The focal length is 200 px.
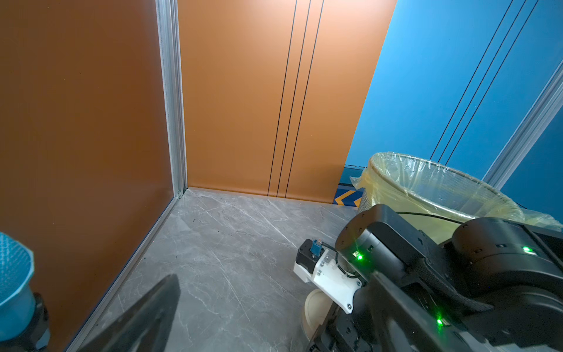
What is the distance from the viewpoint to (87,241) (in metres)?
0.369

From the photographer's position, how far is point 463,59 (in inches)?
23.84

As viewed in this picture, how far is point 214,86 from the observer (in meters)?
0.623

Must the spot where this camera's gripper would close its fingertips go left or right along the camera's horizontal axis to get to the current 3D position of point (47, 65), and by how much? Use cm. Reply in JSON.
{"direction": "left", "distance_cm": 31.6}

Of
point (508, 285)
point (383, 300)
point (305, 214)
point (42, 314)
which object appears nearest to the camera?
point (383, 300)

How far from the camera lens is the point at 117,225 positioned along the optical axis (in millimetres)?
445

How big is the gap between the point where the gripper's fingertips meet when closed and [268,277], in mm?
428

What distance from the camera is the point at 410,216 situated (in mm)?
351

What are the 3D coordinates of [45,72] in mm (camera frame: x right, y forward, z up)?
(-316, 270, 130)

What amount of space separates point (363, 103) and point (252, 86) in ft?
1.214

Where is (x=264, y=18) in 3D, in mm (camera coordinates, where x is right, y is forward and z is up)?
(-31, 549, 404)

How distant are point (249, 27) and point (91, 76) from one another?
0.399 meters

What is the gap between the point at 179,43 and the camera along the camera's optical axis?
57.0 centimetres

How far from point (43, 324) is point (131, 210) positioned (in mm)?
317

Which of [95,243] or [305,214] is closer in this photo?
[95,243]

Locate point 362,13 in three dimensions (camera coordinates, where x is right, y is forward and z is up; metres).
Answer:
(0.243, 0.549, 0.416)

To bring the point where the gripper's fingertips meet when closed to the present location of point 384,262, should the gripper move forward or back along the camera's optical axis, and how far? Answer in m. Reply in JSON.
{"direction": "forward", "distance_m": 0.088}

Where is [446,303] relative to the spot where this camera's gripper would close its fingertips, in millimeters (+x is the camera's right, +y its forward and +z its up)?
(144, 70, -52)

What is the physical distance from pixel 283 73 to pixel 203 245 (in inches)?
20.75

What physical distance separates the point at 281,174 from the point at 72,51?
1.977ft

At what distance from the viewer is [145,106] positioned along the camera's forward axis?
0.504 metres

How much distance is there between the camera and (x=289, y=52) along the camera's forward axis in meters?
0.585

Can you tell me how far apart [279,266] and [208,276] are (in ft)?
0.565

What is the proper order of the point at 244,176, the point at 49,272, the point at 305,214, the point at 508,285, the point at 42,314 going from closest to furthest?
the point at 508,285
the point at 42,314
the point at 49,272
the point at 305,214
the point at 244,176

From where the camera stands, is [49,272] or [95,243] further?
[95,243]

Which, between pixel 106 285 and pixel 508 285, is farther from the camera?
pixel 106 285

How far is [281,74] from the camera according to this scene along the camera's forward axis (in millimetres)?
613
